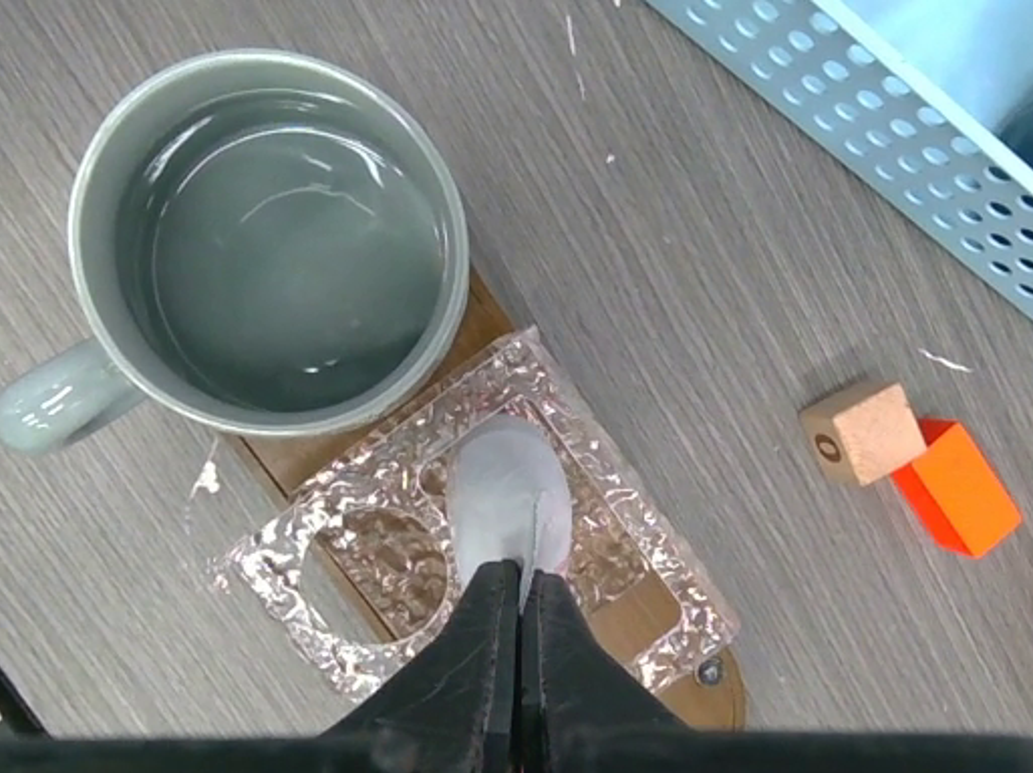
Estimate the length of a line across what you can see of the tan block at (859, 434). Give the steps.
Real size ≈ 3.8 cm
Edge pixels: (815, 455), (910, 411)
Size in the image = √((910 - 815)² + (455 - 411)²) = 105 px
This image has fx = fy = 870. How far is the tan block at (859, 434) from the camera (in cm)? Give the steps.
Depth = focal length · real size / size in the image = 870 · 3.8 / 105 = 31.5 cm
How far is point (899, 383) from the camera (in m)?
0.323
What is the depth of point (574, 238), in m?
0.325
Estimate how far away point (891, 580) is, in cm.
36.5
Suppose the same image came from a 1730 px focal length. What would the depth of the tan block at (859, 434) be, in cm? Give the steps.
Depth = focal length · real size / size in the image = 1730 · 3.8 / 105 = 62.6 cm
